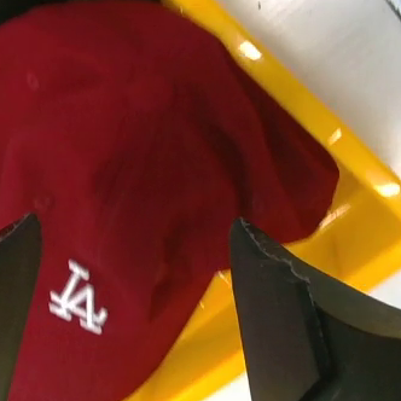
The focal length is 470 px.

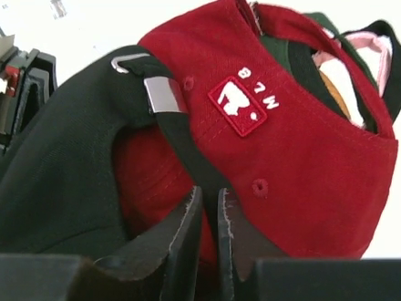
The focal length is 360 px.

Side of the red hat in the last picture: right.
